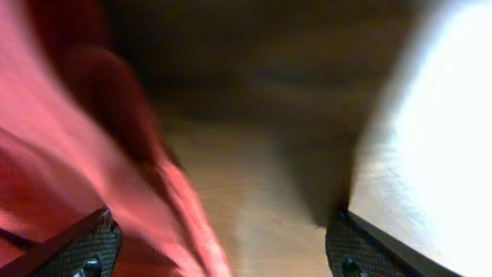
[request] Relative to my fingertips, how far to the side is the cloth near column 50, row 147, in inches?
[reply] left: 2.3
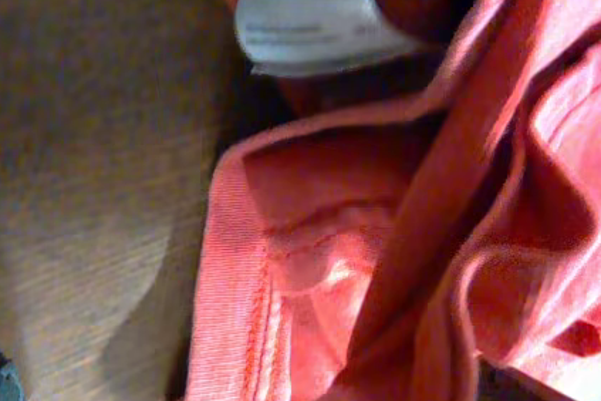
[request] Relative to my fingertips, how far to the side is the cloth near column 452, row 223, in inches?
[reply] right: 1.3
